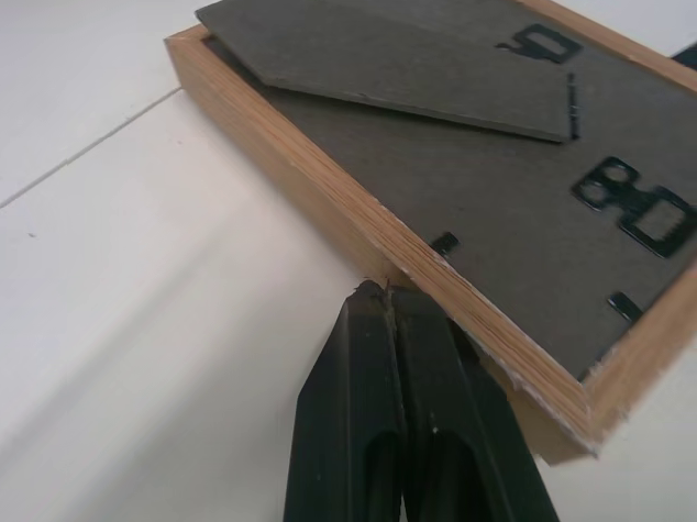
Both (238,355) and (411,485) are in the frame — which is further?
(238,355)

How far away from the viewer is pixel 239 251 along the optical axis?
129mm

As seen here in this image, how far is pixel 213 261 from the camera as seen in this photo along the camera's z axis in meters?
0.127

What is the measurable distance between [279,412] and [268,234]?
53mm

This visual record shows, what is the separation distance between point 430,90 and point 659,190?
65mm

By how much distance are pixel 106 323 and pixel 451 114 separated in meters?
0.110

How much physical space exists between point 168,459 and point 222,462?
0.013 metres

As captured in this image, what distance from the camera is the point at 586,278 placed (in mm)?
98

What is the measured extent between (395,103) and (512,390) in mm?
78

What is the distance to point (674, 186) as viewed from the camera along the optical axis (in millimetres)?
112

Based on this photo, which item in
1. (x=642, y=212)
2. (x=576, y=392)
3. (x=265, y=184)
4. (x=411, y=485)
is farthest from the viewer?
(x=265, y=184)

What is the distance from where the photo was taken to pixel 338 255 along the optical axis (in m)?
0.128

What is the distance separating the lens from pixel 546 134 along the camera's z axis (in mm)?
119

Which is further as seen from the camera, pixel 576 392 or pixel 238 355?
pixel 238 355

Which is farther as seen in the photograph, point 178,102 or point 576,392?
point 178,102

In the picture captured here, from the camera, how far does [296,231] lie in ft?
0.436

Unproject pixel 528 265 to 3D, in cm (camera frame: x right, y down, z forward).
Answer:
(4.1, 0.1, 10.0)

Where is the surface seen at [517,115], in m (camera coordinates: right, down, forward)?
(0.047, -0.040, 0.121)

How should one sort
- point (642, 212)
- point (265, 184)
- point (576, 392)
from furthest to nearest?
point (265, 184), point (642, 212), point (576, 392)

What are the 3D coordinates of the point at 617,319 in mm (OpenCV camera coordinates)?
(58, 13, 93)

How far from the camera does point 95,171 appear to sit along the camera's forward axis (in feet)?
0.485

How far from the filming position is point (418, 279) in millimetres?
97

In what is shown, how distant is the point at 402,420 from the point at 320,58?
4.04 inches
